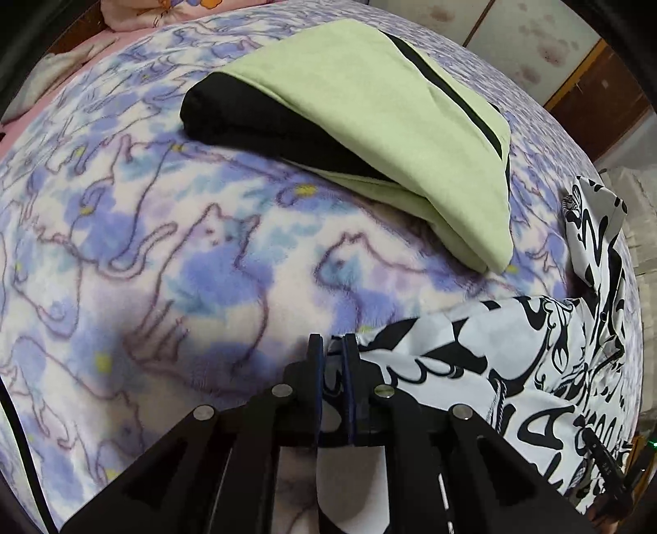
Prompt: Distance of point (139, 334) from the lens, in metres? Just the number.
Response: 0.106

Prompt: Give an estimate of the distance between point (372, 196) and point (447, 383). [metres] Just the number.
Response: 0.124

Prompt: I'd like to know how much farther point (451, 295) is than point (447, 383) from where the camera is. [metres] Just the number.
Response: 0.040

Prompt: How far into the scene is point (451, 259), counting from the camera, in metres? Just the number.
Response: 0.169

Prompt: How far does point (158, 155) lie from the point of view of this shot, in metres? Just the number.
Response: 0.141

